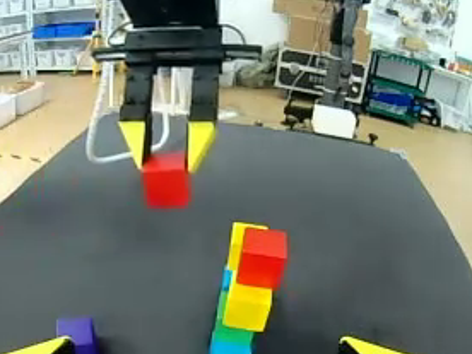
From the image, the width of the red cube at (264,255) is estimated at 30 mm.
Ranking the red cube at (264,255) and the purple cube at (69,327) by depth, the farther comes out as the purple cube.
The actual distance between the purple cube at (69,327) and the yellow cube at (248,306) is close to 150 mm.
